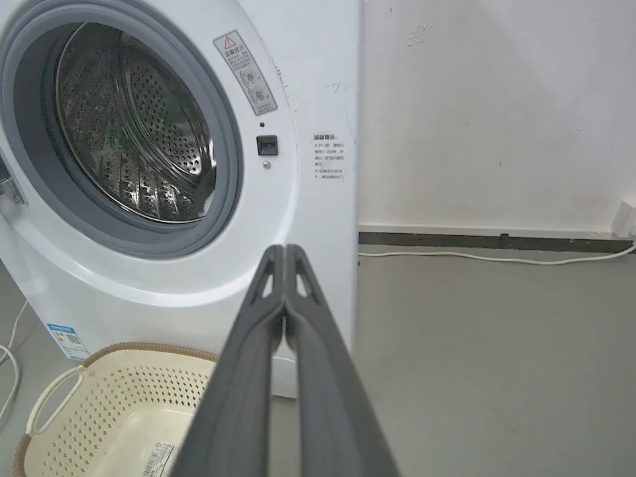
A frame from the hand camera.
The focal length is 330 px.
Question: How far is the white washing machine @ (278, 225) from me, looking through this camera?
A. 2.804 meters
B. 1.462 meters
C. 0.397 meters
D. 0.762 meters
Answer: C

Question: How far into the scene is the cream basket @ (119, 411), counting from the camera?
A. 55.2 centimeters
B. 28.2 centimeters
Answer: A

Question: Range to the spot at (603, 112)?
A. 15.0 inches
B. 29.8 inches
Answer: B

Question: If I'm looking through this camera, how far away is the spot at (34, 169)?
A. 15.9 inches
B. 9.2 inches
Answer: A

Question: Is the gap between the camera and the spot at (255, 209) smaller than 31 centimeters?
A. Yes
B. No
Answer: B

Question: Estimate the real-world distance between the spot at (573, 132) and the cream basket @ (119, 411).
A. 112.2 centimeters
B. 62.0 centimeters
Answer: A

